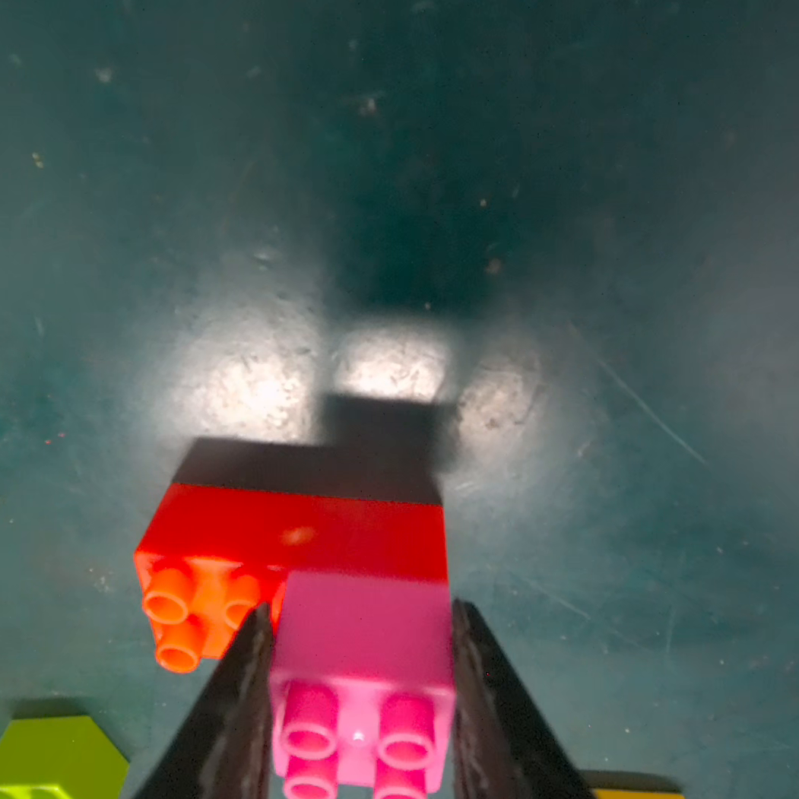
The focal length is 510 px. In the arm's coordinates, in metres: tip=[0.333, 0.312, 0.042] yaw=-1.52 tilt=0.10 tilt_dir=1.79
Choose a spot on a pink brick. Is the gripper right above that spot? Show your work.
Pink brick: pixel (361, 657)
Going straight down, the gripper lands at: (345, 640)
Gap right in the picture: about 0.003 m
Gap up in the picture: about 0.007 m, after correcting for the viewing angle (in raw pixels, the point is below the landing spot)
Picture right, in the arm's axes = (cos(yaw), sin(yaw)) = (cos(-1.52), sin(-1.52)) = (0.051, -0.999)
Picture up, in the arm's axes = (-sin(yaw), cos(yaw)) = (0.999, 0.051)
Move = gap right * picture right + gap up * picture up = 0.003 * (0.051, -0.999) + 0.007 * (0.999, 0.051) = (0.007, -0.003) m
Target = tip + move = (0.333, 0.312) + (0.007, -0.003) = (0.340, 0.309) m
Length of the move = sqrt(0.007^2 + (-0.003)^2) = 0.008 m
Lined up (within 0.02 m)? 0.008 < 0.02, so yes
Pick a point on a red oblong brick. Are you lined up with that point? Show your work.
Red oblong brick: pixel (286, 530)
Going straight down, the gripper lands at: (345, 640)
Gap right in the picture: about -0.015 m
Gap up in the picture: about 0.006 m
Picture right, in the arm's axes = (cos(yaw), sin(yaw)) = (cos(-1.52), sin(-1.52)) = (0.051, -0.999)
Picture up, in the arm's axes = (-sin(yaw), cos(yaw)) = (0.999, 0.051)
Move = gap right * picture right + gap up * picture up = -0.015 * (0.051, -0.999) + 0.006 * (0.999, 0.051) = (0.005, 0.015) m
Target = tip + move = (0.333, 0.312) + (0.005, 0.015) = (0.338, 0.327) m
Length of the move = sqrt(0.005^2 + 0.015^2) = 0.016 m
Lined up (within 0.02 m)? 0.016 < 0.02, so yes
